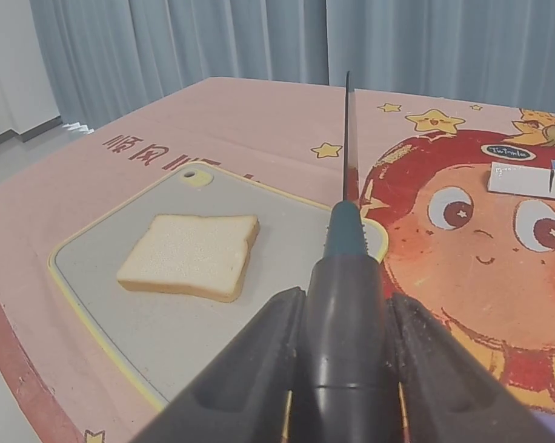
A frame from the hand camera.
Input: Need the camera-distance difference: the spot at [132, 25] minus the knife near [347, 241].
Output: About 139.8 centimetres further away.
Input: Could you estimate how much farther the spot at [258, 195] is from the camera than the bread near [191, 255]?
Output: Something like 6.3 centimetres.
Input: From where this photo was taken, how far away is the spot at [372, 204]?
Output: The spot at [372, 204] sits about 27.9 centimetres away.
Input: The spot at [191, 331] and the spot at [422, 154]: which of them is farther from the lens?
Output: The more distant is the spot at [422, 154].
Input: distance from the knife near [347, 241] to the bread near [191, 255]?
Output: Roughly 18.1 centimetres.
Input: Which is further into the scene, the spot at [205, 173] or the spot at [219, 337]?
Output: The spot at [205, 173] is more distant.
